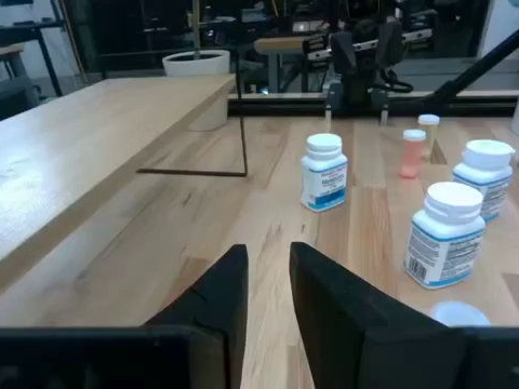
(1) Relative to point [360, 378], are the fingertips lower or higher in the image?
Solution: higher
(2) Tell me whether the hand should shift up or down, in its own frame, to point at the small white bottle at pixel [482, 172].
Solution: down
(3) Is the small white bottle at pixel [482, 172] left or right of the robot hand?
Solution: right
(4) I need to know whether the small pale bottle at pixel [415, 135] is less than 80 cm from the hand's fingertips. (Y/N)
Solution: Y
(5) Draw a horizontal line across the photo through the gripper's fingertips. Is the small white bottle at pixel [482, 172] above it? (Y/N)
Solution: Y
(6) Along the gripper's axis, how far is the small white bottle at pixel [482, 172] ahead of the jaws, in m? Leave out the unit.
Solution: 0.238
